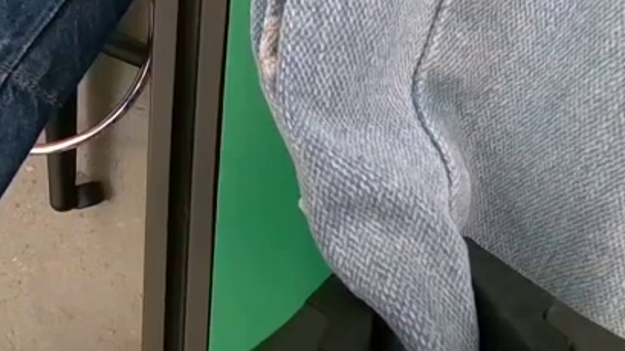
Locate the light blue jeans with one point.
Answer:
(612,110)

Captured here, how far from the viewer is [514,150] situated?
4.39 inches

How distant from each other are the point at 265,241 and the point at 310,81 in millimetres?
66

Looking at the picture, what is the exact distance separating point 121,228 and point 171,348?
98.6cm

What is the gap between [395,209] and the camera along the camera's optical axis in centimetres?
7.7

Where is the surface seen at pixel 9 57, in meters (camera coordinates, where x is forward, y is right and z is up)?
(0.267, -0.151, 0.059)

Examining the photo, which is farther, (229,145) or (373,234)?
(229,145)

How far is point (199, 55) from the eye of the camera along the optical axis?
5.32 inches

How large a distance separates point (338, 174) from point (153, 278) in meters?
0.087

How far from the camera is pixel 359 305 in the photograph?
0.237 ft

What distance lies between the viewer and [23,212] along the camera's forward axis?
109.4 centimetres

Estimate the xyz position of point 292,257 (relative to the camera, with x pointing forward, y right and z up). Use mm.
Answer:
(138, -5, -23)

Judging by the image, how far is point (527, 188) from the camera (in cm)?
11.2

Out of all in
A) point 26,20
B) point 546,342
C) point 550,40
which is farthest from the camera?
point 26,20

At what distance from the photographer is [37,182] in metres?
1.082

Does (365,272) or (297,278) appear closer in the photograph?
(365,272)

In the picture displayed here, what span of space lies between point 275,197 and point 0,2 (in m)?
0.217

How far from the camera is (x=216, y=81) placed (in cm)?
13.5
